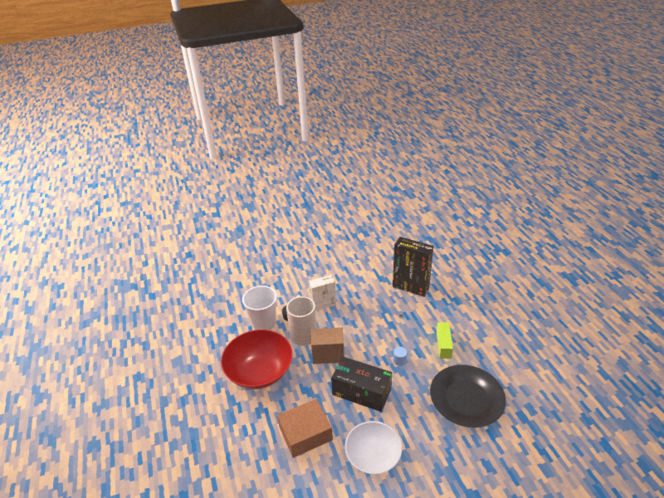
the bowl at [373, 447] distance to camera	1.1m
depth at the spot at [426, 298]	1.4m
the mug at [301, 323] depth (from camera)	1.3m
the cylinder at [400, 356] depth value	1.2m
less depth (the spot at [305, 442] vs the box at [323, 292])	the spot at [305, 442]
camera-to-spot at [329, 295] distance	1.4m
